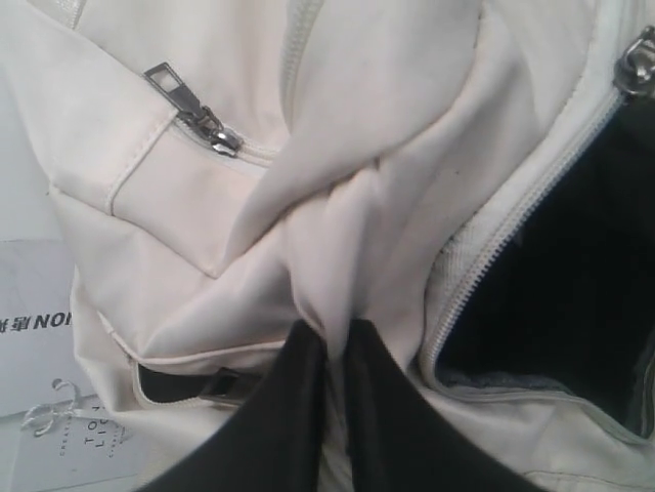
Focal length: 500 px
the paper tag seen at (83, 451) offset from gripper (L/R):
left: 11 cm
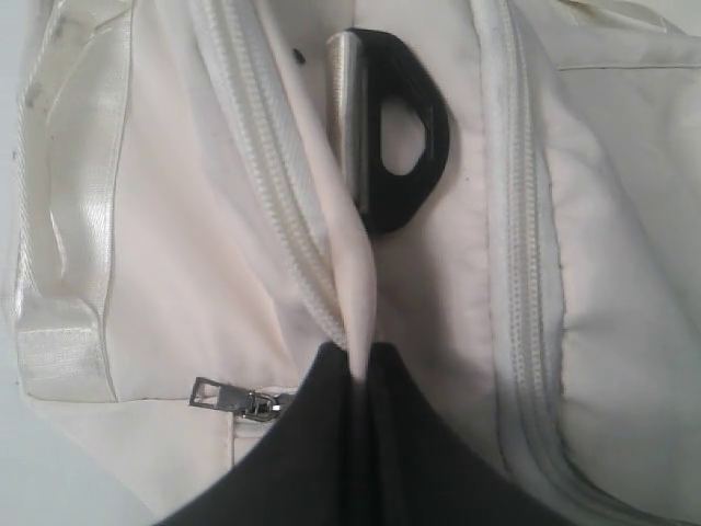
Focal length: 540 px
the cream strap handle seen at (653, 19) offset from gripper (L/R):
right: 18 cm
